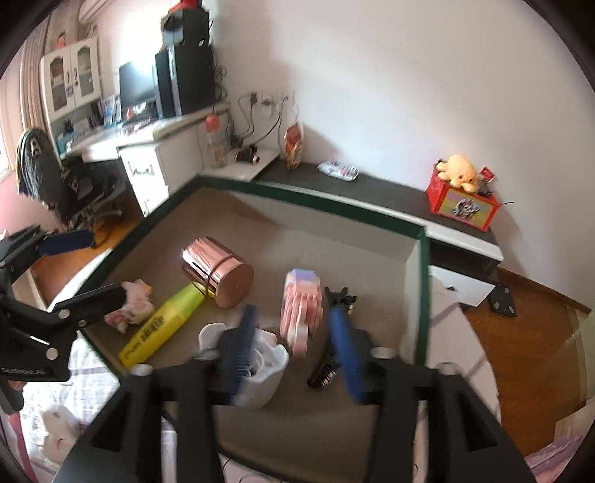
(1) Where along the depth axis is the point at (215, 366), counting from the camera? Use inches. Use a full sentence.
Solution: The camera is separated from the point at (215, 366) by 2.9 in.
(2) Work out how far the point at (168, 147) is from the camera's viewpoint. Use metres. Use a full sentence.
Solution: From the lens, the point at (168, 147) is about 0.768 m away.
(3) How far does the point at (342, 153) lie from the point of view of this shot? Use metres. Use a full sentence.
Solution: From the viewpoint of this photo, the point at (342, 153) is 1.047 m away.
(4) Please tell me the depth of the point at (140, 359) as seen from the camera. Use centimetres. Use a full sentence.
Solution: In this image, the depth of the point at (140, 359) is roughly 14.8 cm.
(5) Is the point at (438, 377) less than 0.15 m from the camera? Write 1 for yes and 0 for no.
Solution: 1
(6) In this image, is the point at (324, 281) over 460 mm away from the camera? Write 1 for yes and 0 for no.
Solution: 0
